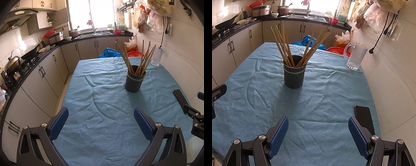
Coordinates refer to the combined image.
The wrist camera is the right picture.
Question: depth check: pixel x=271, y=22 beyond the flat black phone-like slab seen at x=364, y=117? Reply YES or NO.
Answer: YES

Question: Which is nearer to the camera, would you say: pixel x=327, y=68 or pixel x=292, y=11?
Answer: pixel x=327, y=68

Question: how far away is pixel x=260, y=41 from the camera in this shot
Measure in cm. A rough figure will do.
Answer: 141cm

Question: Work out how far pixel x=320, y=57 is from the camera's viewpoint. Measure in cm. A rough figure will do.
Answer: 56cm

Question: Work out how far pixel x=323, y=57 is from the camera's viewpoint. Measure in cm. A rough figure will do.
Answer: 56cm

